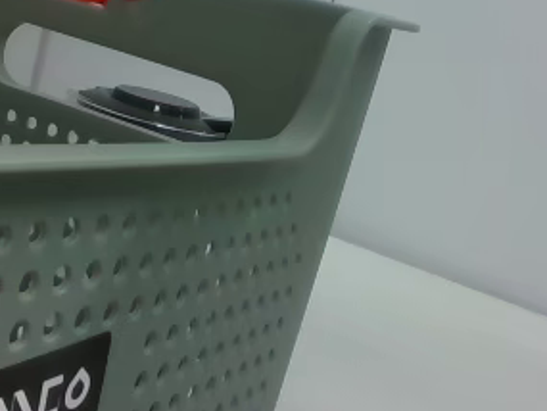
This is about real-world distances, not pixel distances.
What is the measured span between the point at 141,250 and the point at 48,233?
36mm

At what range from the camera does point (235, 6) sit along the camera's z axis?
1.351 feet

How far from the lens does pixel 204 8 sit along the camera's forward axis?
419mm

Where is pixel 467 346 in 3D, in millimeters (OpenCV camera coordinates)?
(122, 89, 760)

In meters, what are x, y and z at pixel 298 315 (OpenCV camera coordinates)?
(0.008, 0.034, 0.363)

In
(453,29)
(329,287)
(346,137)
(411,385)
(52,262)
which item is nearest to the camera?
(52,262)

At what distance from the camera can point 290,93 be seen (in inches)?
15.74

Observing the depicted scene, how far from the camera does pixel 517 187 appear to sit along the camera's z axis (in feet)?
3.058

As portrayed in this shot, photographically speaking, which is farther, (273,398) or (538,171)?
(538,171)

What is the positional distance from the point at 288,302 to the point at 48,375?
0.122 m

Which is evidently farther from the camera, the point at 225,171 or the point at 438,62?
the point at 438,62

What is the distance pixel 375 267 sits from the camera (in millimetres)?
902

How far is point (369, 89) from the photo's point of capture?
35.2 cm

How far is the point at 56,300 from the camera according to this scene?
0.234 meters

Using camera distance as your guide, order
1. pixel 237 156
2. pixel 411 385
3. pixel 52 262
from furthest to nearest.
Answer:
pixel 411 385 → pixel 237 156 → pixel 52 262

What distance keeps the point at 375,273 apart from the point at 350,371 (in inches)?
9.45

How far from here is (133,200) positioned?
0.246 metres

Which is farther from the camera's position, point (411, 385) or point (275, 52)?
point (411, 385)

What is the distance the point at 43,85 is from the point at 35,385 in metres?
0.439

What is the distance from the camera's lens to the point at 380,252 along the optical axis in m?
0.984

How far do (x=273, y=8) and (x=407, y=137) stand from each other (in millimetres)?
575

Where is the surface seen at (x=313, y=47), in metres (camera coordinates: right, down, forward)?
(0.014, -0.054, 0.395)

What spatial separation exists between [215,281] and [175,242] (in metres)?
0.031
